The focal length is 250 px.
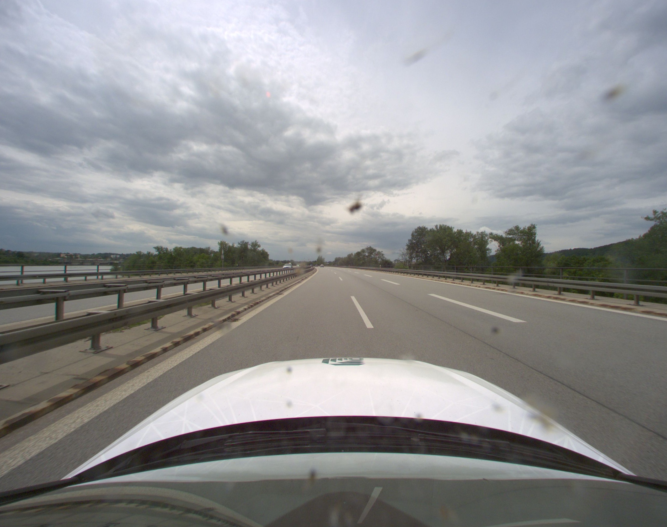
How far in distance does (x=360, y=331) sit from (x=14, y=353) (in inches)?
198

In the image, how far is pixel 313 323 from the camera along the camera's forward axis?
6603mm

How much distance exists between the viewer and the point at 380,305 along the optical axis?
9.16 meters

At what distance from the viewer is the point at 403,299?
10.8 m

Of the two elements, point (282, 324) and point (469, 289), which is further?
point (469, 289)

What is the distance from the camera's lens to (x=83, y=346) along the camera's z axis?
4.25 meters

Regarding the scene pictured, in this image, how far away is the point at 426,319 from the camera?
6.75 metres

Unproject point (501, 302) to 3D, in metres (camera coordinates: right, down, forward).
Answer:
(6.07, 1.40, 9.04)

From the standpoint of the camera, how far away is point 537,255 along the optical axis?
252ft

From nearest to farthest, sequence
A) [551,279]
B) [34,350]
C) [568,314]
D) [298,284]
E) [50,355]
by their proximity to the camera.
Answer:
[34,350] < [50,355] < [568,314] < [551,279] < [298,284]

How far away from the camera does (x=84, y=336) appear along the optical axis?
3623 mm

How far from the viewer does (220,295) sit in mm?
7945

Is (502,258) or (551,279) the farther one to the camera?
(502,258)

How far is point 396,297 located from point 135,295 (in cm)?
1062

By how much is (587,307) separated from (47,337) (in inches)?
490

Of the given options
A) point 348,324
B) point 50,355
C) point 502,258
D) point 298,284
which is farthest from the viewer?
point 502,258

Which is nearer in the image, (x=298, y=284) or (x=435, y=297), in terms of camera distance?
(x=435, y=297)

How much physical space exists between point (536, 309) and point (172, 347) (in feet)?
31.7

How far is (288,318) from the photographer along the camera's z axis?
7.31 m

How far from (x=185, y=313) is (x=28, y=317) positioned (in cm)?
308

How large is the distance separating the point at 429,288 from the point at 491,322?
8.58m

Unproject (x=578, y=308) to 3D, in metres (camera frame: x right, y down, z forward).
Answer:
(7.46, 1.36, 7.56)

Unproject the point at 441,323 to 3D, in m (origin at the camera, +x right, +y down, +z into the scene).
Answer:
(2.71, 1.48, 6.32)
